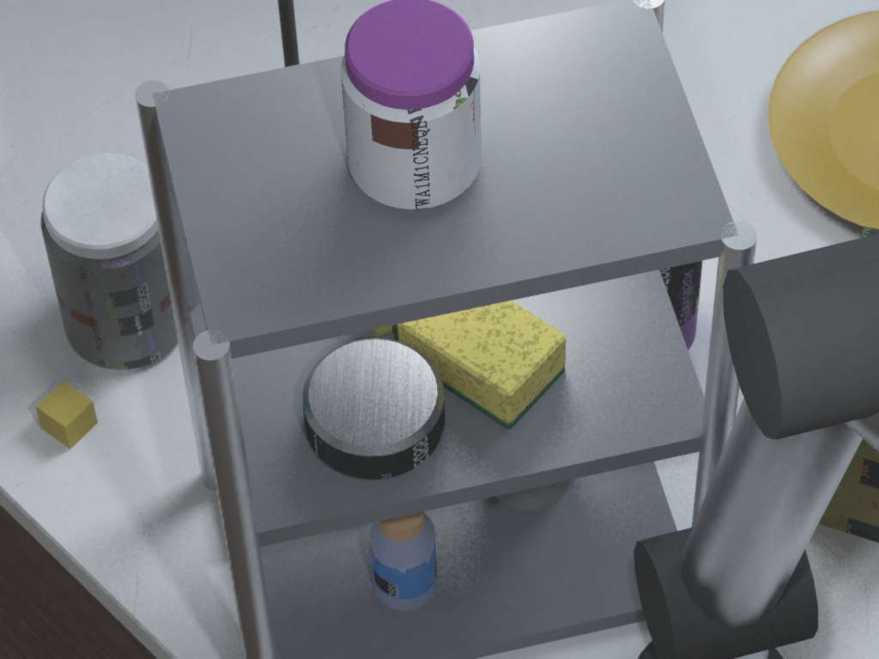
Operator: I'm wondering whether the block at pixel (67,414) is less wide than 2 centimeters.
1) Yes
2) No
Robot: 2) No
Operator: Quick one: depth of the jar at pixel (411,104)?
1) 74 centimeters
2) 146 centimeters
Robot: 2) 146 centimeters
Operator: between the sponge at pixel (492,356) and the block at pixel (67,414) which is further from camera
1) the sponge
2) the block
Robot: 2) the block
